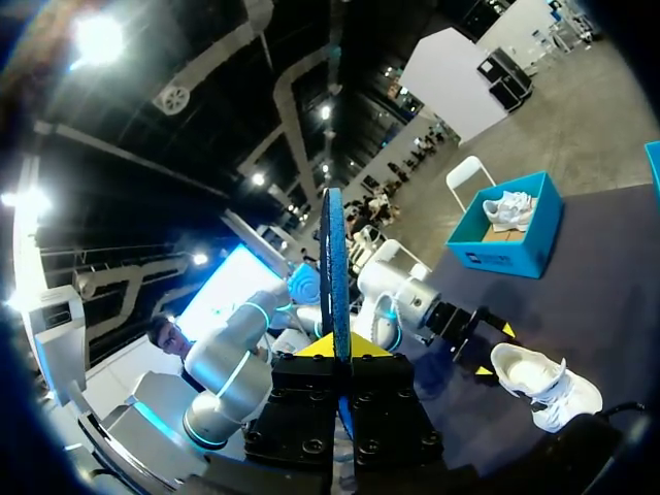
distance camera pixel (336, 98)
(Unit: centimeters) Answer: 585 cm
What's the range from the camera to pixel (449, 161)? (Unit: centimeters) Answer: 515 cm
Estimate the camera's range to pixel (222, 146). (Unit: centimeters) Answer: 423 cm
From where the camera sits, does pixel (208, 139) lie nearer than pixel (487, 163)? Return a boolean. Answer: false
What's the depth of pixel (462, 89) in this frame? (Unit: centimeters) Answer: 357 cm
What distance separates pixel (320, 108) from the camera? (Unit: centimeters) Answer: 570 cm
